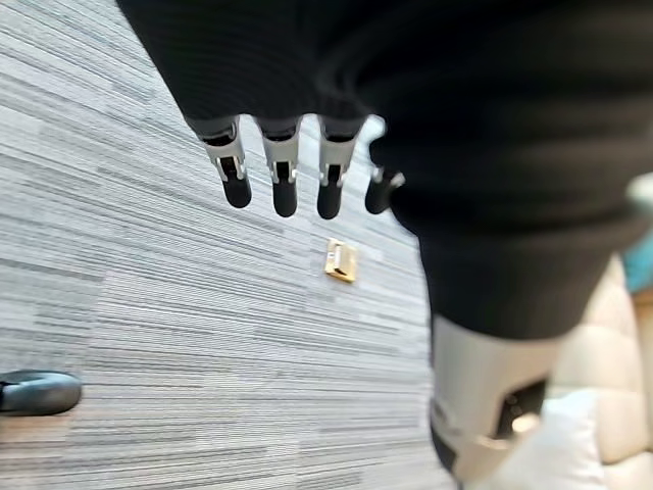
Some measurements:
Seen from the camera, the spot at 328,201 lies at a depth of seventeen centimetres.
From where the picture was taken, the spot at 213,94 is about eight centimetres away.
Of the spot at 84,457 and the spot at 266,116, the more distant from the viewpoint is the spot at 84,457.
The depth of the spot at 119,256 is fifty-six centimetres.
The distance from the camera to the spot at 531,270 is five centimetres.
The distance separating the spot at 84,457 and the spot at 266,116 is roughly sixty-five centimetres.
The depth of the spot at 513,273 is five centimetres.
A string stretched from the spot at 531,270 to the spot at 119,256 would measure sixty-six centimetres.
